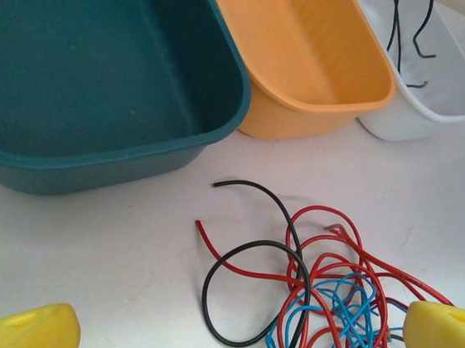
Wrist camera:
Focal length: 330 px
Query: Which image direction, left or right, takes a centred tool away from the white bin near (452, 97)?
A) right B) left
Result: B
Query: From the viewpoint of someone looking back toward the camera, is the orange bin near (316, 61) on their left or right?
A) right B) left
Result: B
